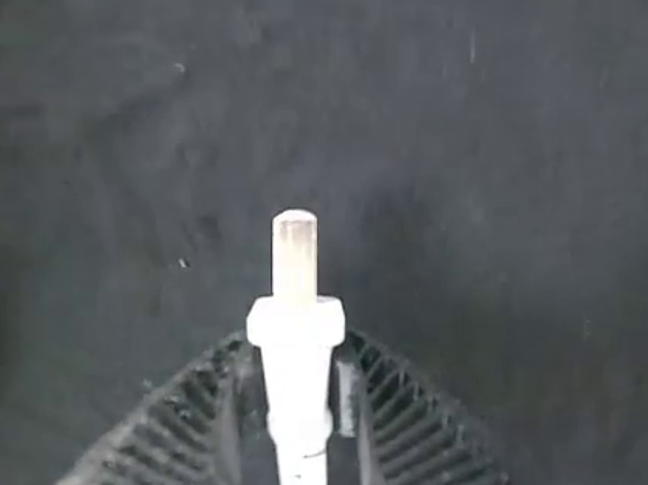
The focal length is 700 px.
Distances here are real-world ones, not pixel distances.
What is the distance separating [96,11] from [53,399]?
0.08 meters

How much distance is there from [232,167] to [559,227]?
0.220 feet

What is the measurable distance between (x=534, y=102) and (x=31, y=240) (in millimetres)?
104

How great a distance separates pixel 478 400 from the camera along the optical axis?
0.14 m

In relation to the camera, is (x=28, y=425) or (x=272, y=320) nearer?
(x=272, y=320)

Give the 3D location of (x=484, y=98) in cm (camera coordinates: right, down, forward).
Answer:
(3.2, -2.9, 14.0)

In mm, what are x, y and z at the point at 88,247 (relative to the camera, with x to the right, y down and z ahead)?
(-47, 1, 141)

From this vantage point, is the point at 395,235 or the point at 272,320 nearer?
the point at 272,320

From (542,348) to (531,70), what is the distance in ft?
0.18

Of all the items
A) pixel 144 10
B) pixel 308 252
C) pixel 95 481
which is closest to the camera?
pixel 95 481

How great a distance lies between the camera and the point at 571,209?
0.466 ft

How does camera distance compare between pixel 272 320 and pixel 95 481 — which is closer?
pixel 95 481

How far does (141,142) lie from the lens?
0.14 m

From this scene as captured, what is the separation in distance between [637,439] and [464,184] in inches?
2.56

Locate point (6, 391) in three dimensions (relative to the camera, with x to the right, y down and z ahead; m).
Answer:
(-0.064, 0.030, 0.143)

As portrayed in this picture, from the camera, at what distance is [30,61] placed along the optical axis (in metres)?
0.14

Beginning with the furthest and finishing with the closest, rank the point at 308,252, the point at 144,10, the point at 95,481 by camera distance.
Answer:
the point at 144,10
the point at 308,252
the point at 95,481

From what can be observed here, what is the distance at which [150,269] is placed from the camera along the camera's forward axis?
0.464 feet

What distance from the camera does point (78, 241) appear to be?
14.1cm

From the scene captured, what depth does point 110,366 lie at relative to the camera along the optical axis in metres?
0.14

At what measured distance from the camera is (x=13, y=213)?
0.14 meters

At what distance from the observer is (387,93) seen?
140 millimetres

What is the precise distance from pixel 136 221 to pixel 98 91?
26 mm
